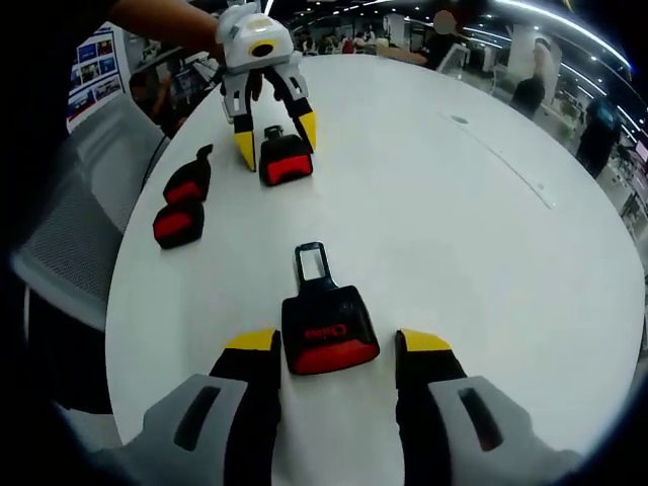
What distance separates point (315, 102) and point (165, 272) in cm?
41.4

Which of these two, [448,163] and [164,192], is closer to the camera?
[164,192]

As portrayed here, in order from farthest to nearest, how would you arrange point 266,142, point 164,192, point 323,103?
1. point 323,103
2. point 266,142
3. point 164,192

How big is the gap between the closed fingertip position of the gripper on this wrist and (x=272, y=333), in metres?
0.044

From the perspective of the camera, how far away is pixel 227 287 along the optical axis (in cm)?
15.0

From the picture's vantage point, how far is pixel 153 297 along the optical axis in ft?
0.470

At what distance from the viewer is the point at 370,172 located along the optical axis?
0.222m

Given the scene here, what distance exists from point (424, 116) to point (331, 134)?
0.201 meters

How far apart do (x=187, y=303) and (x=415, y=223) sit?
206 mm

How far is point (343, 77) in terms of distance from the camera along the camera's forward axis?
562mm

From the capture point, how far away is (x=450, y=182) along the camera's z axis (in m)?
0.211

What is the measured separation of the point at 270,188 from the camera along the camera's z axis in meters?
0.215

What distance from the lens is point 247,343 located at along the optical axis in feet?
0.289

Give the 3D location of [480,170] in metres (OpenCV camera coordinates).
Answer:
(0.202, -0.095, 0.228)

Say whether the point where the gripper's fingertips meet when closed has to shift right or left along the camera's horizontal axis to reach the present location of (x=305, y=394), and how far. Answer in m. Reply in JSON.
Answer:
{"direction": "left", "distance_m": 0.020}

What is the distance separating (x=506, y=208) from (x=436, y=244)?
0.414 feet

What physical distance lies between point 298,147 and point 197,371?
22.3 cm

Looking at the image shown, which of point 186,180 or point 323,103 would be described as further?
point 323,103

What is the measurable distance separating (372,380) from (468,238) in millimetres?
143

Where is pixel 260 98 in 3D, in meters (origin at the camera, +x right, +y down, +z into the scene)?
(-0.186, -0.376, 0.456)

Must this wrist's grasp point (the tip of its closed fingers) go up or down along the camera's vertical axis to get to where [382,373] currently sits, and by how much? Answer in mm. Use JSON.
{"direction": "down", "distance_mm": 20}

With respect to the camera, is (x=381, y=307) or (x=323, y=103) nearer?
(x=381, y=307)

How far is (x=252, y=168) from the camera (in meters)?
0.231

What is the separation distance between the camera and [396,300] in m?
0.139

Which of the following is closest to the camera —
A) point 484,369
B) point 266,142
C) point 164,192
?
point 484,369

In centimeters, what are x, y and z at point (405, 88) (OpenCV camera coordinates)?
(21.3, -43.6, 47.5)

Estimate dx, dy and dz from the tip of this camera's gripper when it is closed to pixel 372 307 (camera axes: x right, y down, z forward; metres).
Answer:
(0.023, -0.017, 0.012)
